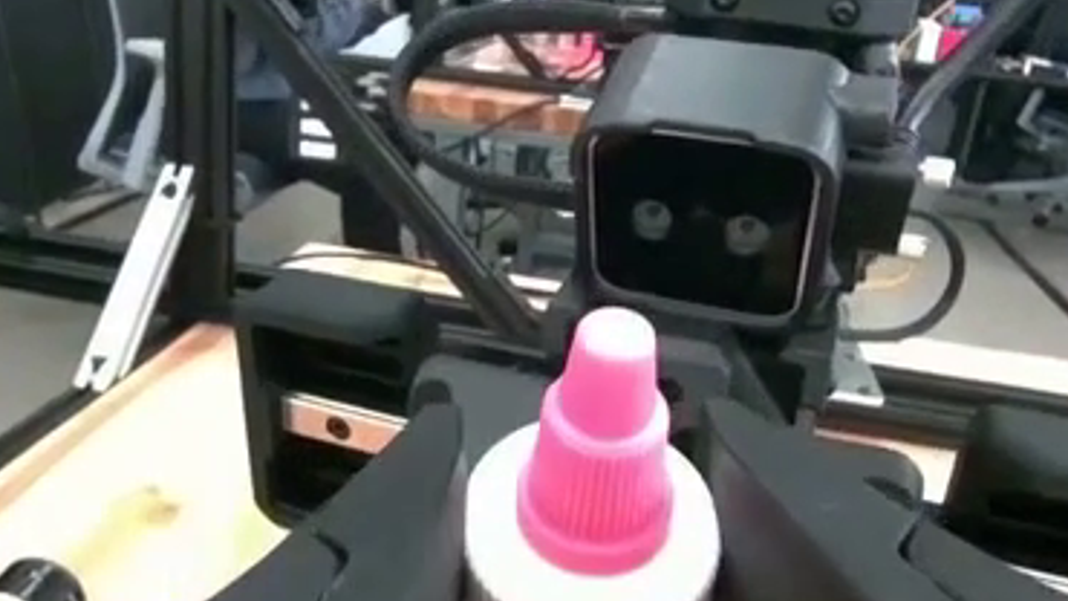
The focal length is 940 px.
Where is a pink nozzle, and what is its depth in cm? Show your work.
Position in the image: (596, 481)
Opposite edges: (596, 313), (596, 573)
Apparent span = 573 - 313 = 260 px
Real span ~ 2.4 cm
Depth = focal length * real span / apparent span = 940 * 2.4 / 260 = 8.7 cm
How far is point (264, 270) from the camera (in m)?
0.671
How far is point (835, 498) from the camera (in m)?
0.079
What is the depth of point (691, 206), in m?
0.172
